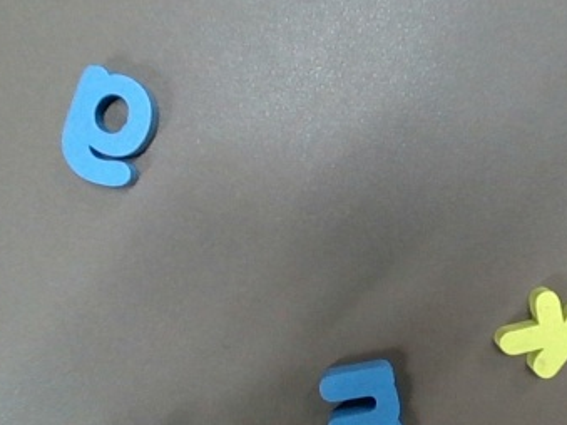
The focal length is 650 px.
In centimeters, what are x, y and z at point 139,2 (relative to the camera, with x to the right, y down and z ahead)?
(-4.1, -6.1, 19.9)

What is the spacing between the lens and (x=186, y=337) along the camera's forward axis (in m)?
0.208

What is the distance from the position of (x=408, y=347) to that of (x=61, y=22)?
144 mm

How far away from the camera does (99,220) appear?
206 millimetres

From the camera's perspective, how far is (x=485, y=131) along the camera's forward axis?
196mm

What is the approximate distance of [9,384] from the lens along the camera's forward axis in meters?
0.213

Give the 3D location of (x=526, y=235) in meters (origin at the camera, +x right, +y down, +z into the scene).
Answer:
(0.077, 0.007, 0.198)

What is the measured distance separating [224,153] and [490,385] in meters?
0.113

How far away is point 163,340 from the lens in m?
0.209

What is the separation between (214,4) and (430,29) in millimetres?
64

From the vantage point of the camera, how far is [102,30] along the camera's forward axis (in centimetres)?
20.1

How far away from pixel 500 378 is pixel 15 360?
0.511ft

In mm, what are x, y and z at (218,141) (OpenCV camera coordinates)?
(-19, -21, 202)

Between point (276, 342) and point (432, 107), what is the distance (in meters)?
0.088

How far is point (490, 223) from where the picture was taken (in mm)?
198

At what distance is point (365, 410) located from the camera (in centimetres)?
20.2

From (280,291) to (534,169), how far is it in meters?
0.088

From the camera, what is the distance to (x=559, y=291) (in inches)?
7.82
